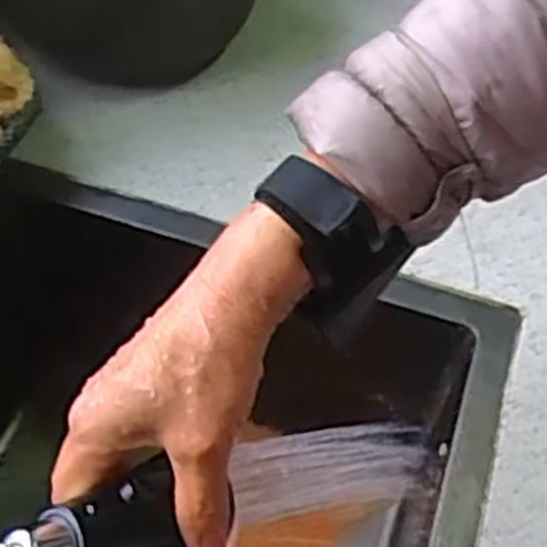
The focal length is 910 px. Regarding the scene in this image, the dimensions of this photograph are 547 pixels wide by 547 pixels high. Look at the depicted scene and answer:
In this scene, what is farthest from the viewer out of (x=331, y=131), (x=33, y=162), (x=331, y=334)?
(x=33, y=162)

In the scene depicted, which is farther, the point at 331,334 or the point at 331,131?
the point at 331,334

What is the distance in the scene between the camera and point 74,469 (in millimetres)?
397

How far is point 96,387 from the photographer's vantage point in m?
0.396

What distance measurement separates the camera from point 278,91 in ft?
2.414

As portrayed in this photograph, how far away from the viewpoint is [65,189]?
26.07 inches

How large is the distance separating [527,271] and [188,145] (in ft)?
0.872

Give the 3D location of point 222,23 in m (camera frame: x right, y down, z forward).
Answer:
(-0.049, -0.238, 0.850)

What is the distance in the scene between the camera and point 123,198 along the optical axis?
66.7 centimetres

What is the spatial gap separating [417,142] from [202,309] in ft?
0.370

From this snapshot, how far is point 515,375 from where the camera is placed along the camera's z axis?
582 mm

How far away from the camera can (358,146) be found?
0.371 metres

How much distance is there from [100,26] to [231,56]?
0.137m

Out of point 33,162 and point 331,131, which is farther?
point 33,162

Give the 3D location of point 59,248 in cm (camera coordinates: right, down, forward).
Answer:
(-16.0, -1.9, 67.4)

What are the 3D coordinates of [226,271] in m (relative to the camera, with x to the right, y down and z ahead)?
(-0.020, -0.001, 0.383)

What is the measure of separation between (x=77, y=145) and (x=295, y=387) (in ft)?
0.813

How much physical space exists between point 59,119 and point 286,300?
38.0 centimetres

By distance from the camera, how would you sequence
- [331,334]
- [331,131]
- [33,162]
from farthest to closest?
[33,162] > [331,334] > [331,131]

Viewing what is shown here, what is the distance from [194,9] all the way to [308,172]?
0.489 m

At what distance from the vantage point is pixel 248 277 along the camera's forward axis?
380 mm

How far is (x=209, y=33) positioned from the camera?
2.803 feet
